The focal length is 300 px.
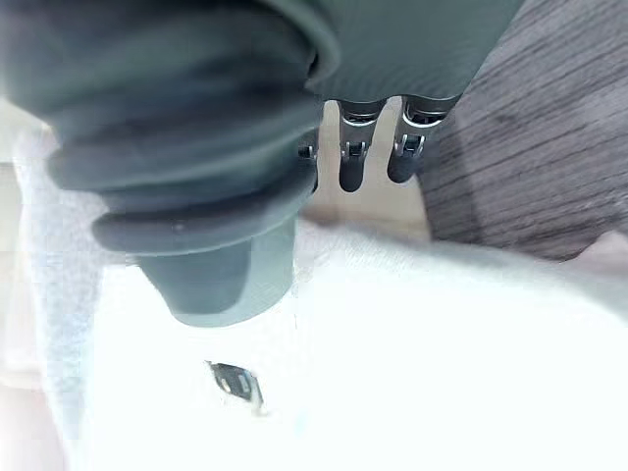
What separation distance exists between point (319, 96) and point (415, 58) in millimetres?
23

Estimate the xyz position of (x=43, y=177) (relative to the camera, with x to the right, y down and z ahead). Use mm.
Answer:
(-115, -30, 129)

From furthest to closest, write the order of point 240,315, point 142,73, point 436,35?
point 240,315 → point 436,35 → point 142,73

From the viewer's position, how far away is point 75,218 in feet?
0.387

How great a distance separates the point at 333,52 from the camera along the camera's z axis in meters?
0.058

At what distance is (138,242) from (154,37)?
40 millimetres

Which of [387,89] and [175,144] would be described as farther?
[387,89]

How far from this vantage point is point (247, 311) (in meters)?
0.097

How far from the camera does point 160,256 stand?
0.231 ft

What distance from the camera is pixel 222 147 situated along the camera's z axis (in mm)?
50

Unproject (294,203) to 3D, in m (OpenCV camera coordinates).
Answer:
(-0.003, -0.010, 0.068)

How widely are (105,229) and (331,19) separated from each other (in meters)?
0.062

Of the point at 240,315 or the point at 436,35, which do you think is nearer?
the point at 436,35

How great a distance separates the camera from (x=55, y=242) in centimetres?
11.3

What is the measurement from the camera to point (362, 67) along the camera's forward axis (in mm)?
68

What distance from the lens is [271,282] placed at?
0.306 ft

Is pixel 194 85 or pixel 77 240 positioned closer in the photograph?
pixel 194 85

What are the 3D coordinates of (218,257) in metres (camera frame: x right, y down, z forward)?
(-0.022, 0.003, 0.075)

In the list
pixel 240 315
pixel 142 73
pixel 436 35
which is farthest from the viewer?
pixel 240 315

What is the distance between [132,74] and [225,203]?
2.7 cm

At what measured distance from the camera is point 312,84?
69 millimetres

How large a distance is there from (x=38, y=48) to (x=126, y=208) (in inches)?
1.24

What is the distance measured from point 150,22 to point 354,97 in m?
0.054
